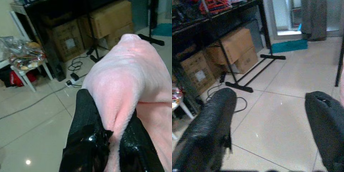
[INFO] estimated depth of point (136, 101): 0.06 metres
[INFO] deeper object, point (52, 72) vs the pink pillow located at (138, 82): Point (52, 72)
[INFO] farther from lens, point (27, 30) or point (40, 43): Point (27, 30)
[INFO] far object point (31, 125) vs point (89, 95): Point (31, 125)
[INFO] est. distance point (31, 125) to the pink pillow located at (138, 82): 1.14 metres
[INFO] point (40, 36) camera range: 1.15 metres
